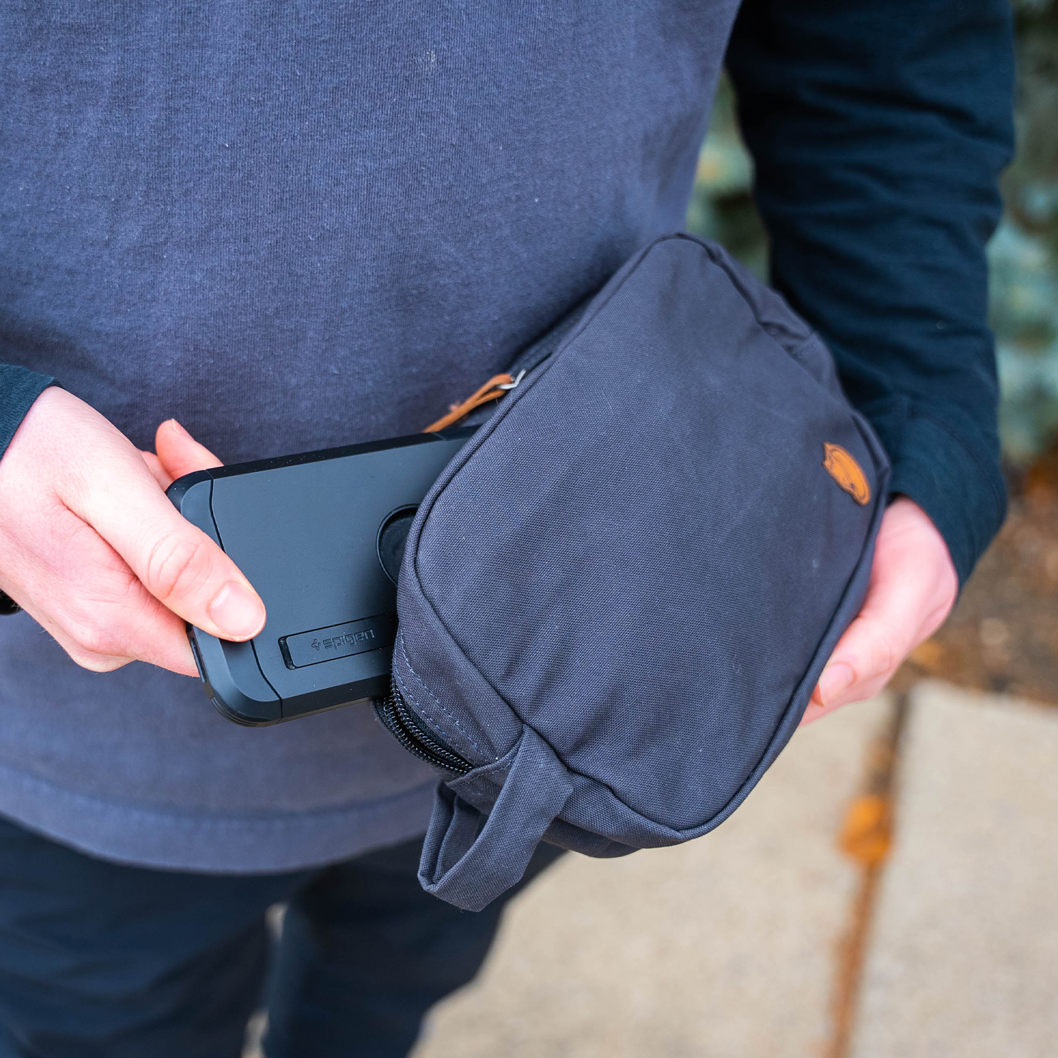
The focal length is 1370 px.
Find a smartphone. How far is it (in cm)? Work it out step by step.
Position in the image: (313, 571)
Endpoints: (253, 723), (361, 445)
Size in the image = sqrt((361 - 253)^2 + (723 - 445)^2) = 298 px
True size ≈ 8.5 cm
Distance from the camera = focal length * true size / size in the image = 1370 * 8.5 / 298 = 39.1 cm
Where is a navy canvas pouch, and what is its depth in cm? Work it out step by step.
Position in the image: (633, 573)
Endpoints: (472, 906), (767, 292)
Size in the image = sqrt((767 - 472)^2 + (906 - 292)^2) = 681 px
True size ≈ 19.5 cm
Distance from the camera = focal length * true size / size in the image = 1370 * 19.5 / 681 = 39.2 cm
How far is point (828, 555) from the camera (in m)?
0.447
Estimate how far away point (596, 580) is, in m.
0.383
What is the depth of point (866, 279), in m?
0.527
